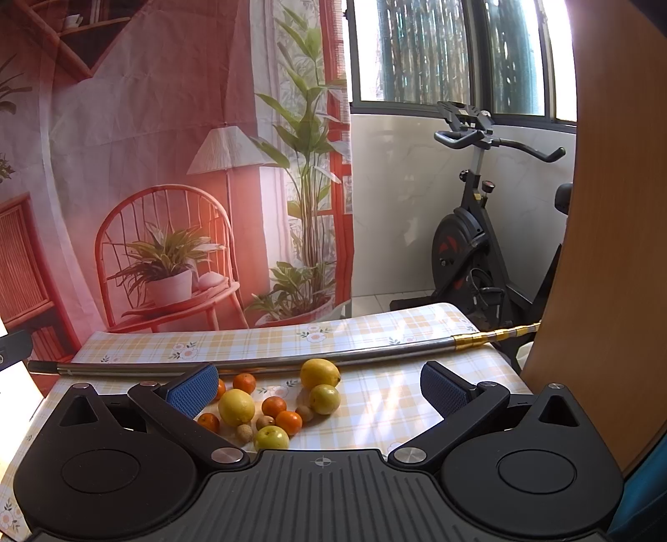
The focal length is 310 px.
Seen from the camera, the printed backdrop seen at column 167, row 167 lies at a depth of seventy-three centimetres.
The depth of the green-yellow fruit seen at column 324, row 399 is forty-six centimetres.
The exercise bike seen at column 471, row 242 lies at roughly one hundred twenty-one centimetres from the camera.
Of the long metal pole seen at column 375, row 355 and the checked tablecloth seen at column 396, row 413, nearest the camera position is the checked tablecloth.
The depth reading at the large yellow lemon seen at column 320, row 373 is fifty-one centimetres.
